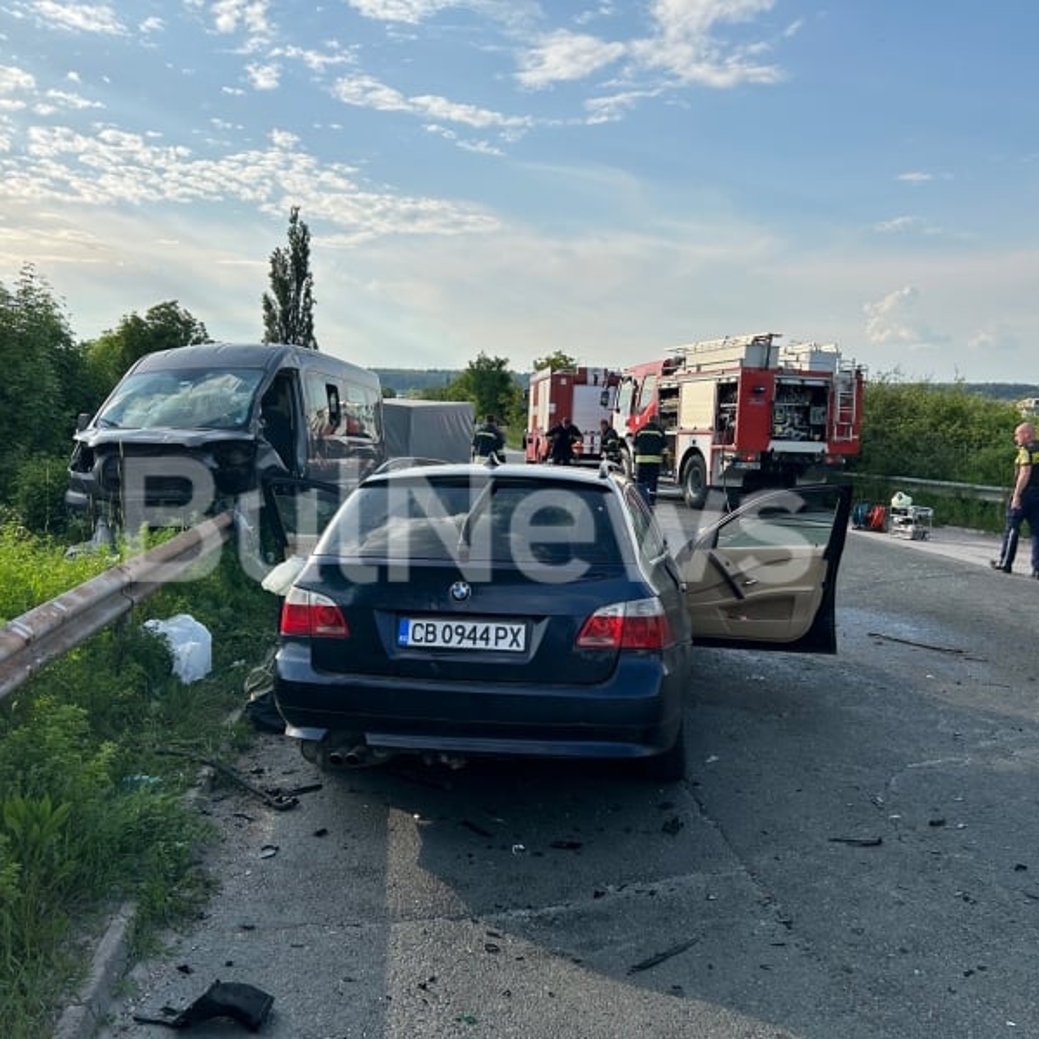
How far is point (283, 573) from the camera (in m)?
5.977
